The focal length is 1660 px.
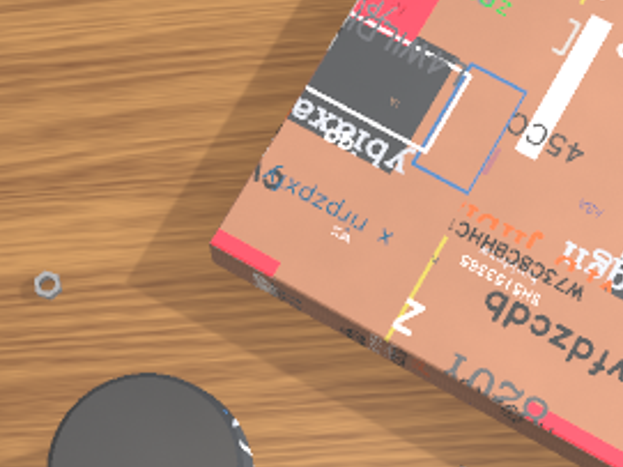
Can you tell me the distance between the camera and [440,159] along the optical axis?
0.648 metres

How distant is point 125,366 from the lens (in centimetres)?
65.3

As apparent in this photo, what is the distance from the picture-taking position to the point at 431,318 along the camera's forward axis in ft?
2.064

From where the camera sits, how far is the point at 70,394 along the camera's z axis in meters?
0.649

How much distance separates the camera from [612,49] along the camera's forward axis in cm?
66.2

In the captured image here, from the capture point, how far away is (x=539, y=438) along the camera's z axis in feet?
2.083
